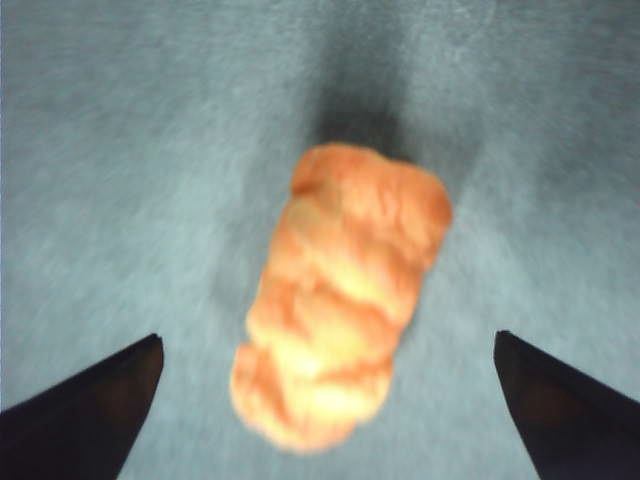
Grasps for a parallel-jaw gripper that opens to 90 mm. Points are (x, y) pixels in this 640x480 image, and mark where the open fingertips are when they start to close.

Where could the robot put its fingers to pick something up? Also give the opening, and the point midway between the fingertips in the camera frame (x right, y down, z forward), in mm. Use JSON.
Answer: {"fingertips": [[244, 253], [433, 324]], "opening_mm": 77, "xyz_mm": [3, 19, 172]}

